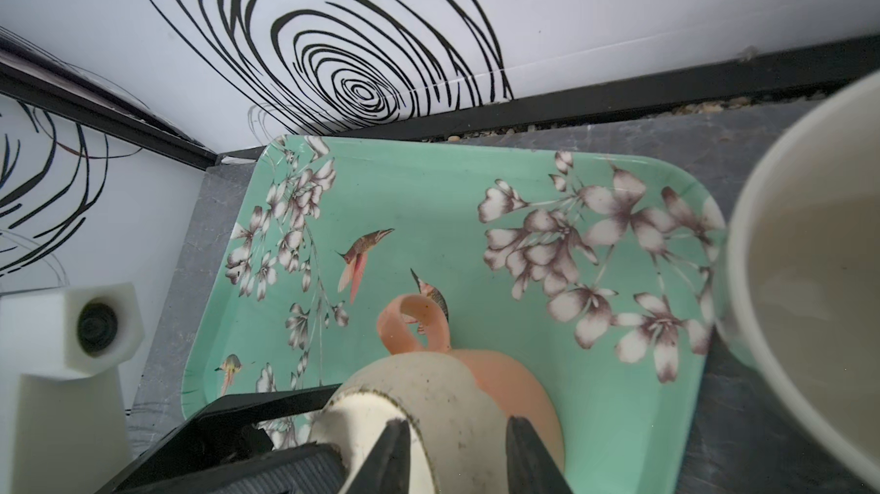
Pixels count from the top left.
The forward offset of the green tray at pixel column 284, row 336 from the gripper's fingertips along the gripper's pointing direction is 18 cm.
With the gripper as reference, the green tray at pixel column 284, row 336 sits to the left.
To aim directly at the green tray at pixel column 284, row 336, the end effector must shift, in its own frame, down.
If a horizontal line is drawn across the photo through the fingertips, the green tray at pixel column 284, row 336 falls above it.
